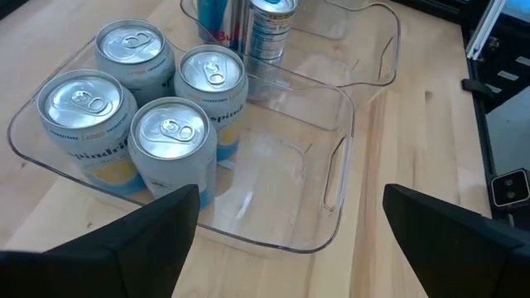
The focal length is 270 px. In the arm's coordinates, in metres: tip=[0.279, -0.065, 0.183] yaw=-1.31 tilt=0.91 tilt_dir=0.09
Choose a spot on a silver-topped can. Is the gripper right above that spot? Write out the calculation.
Silver-topped can: at (87, 108)
Spot straight below the gripper: (236, 266)
Offset right in the picture ≈ -0.123 m
Offset up in the picture ≈ 0.079 m
Picture right, in the arm's axes = (cos(yaw), sin(yaw)) = (cos(-1.31), sin(-1.31)) = (0.258, -0.966)
Picture up, in the arm's axes = (-sin(yaw), cos(yaw)) = (0.966, 0.258)
Move = offset right × picture right + offset up × picture up = -0.123 × (0.258, -0.966) + 0.079 × (0.966, 0.258) = (0.045, 0.139) m
Goal = tip + move = (0.279, -0.065) + (0.045, 0.139) = (0.324, 0.074) m
Length of the move = √(0.045² + 0.139²) = 0.146 m
Lined up (within 0.02 m)? 0.146 ≥ 0.02, so no
